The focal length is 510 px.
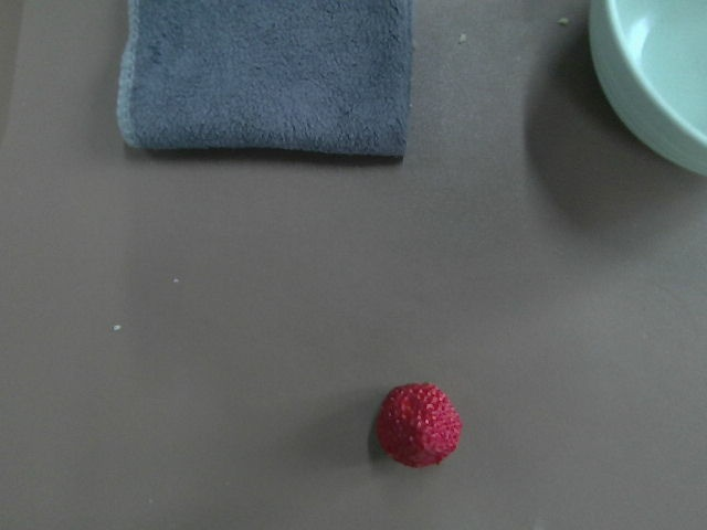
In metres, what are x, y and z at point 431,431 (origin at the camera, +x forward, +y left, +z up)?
(0.183, -0.027, -0.060)

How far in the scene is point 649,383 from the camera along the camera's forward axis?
0.698 ft

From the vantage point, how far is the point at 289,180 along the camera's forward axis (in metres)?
0.22

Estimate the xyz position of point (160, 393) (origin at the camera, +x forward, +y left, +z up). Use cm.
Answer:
(21.5, 8.2, -5.5)

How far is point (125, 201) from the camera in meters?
0.22

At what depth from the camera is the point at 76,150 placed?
0.23 metres

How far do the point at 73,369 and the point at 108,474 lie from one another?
0.05 meters

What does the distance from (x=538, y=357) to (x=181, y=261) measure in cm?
15.7

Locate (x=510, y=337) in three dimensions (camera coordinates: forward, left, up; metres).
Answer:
(0.216, -0.066, -0.031)

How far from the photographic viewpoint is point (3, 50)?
0.23 metres

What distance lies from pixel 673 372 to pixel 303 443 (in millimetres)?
157

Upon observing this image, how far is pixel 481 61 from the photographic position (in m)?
0.23

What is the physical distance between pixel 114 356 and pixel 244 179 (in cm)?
9.4

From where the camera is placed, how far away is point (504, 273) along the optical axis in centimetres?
21.9

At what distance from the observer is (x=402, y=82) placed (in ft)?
0.70

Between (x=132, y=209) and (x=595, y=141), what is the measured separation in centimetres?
20.5

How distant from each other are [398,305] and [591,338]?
8.2cm

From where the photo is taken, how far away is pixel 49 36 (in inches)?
9.17
